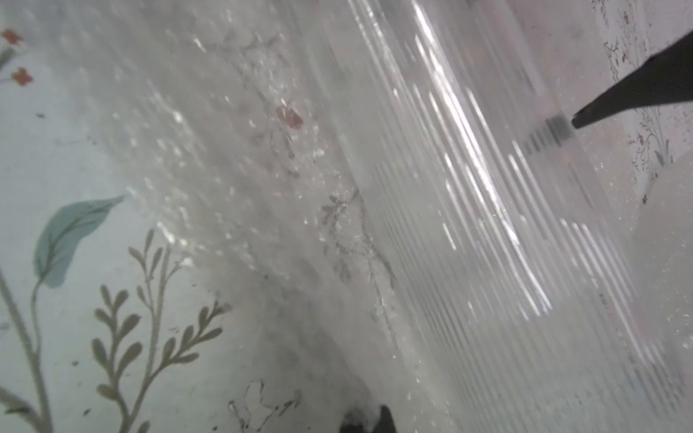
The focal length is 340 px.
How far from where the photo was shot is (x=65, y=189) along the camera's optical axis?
101 mm

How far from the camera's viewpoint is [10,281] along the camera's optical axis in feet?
0.304

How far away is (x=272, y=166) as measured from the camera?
13.5 centimetres

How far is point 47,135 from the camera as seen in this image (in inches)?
3.98

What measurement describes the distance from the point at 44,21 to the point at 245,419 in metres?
0.127

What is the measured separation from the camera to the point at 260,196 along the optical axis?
130 mm

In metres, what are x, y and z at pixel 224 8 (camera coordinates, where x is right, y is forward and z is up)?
(-0.045, 0.134, 0.072)

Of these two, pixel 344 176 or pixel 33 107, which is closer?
pixel 33 107

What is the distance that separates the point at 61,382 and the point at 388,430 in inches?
3.42

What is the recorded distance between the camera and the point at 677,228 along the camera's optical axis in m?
0.292

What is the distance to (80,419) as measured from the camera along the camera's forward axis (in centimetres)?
9.5

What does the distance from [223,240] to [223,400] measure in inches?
1.93

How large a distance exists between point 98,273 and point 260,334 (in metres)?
0.051

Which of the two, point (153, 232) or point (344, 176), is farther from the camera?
point (344, 176)

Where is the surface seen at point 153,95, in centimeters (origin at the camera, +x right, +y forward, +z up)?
(-6.2, 11.7, 3.6)

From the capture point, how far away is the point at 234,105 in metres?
0.130

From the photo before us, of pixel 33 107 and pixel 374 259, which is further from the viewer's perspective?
pixel 374 259

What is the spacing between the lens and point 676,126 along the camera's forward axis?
45.9 cm

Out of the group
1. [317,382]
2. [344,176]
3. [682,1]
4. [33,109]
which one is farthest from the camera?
[682,1]

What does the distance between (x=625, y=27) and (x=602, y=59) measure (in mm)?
109

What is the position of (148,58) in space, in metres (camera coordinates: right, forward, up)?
(-0.064, 0.118, 0.048)

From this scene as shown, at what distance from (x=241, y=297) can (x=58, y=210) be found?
0.055 meters

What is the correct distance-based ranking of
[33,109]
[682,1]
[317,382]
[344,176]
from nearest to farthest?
1. [33,109]
2. [317,382]
3. [344,176]
4. [682,1]
